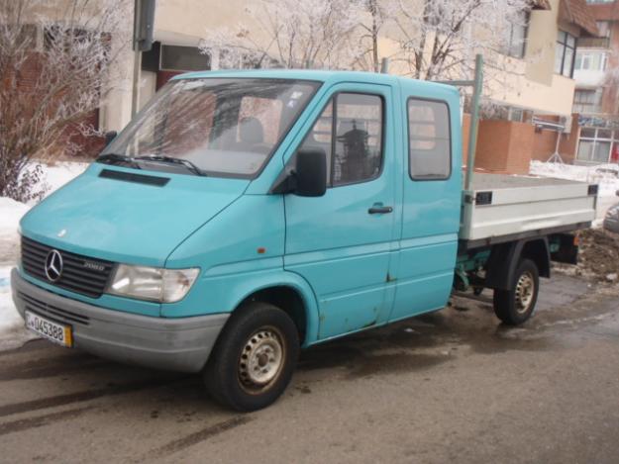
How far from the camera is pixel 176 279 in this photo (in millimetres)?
4098

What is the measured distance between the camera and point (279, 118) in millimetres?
4875

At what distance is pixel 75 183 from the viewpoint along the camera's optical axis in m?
5.04

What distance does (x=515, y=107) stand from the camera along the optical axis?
3375 centimetres

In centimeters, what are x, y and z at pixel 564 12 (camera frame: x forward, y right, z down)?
(3416, 1189, -1027)

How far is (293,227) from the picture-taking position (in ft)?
15.3

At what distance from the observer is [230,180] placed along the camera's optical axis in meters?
4.57

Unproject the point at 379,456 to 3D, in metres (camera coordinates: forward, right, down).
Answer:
(4.18, 0.40, 1.29)

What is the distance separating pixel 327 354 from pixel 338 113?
82.5 inches

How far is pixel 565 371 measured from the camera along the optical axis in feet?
19.6

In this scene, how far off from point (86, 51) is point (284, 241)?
7.96 meters

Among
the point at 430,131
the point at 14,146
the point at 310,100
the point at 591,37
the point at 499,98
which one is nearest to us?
the point at 310,100

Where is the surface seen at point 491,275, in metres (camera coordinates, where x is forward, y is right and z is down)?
(7.14, 1.78, 0.43)

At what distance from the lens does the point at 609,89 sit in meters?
61.2

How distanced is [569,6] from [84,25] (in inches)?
1108

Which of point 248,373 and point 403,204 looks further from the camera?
point 403,204

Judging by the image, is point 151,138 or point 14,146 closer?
point 151,138

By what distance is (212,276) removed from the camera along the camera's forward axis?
4227 mm

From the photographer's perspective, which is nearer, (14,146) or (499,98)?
(14,146)

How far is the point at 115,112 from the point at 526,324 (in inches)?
469

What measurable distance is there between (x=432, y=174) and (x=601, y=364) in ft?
7.34

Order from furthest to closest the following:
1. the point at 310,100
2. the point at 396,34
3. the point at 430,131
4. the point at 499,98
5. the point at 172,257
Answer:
the point at 499,98
the point at 396,34
the point at 430,131
the point at 310,100
the point at 172,257

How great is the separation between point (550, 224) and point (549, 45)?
29.2m
